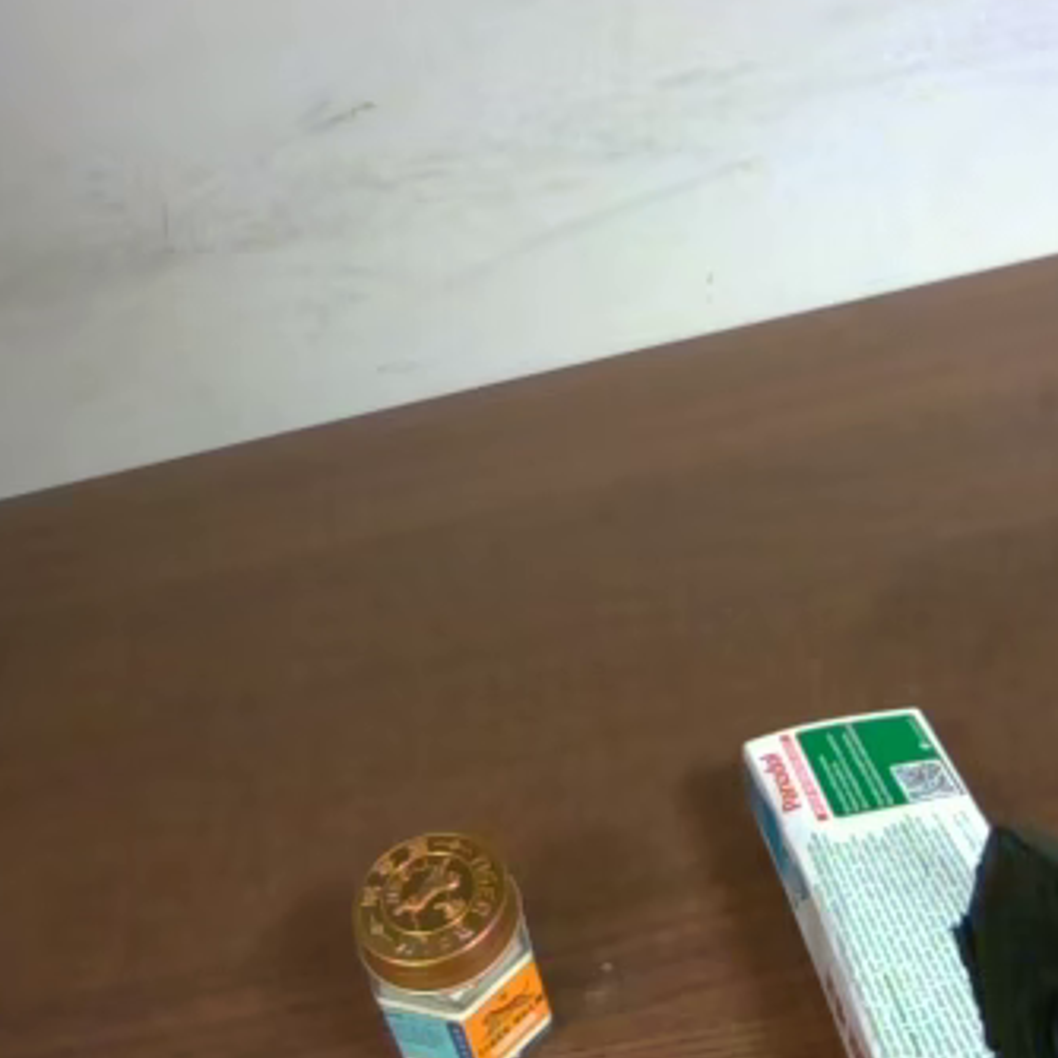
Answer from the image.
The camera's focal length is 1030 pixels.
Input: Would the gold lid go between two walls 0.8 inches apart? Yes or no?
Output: No.
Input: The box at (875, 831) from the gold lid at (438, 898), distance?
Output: They're about 4.4 inches apart.
